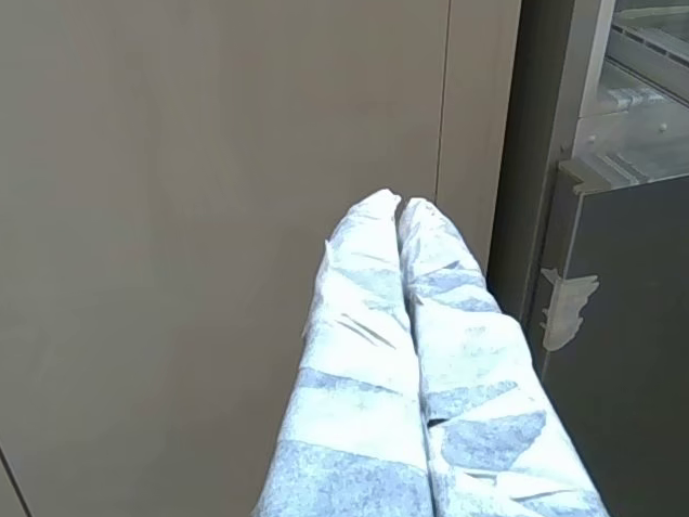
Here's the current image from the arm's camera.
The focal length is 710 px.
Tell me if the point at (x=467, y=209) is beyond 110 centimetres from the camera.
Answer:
no
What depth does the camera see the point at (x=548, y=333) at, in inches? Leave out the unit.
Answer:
29.8
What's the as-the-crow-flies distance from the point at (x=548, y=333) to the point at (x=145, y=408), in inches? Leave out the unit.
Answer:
17.8
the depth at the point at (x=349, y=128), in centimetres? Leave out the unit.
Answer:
64.3
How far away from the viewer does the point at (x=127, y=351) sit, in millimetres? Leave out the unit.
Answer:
732
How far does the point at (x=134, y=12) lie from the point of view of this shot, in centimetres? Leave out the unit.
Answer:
52.7
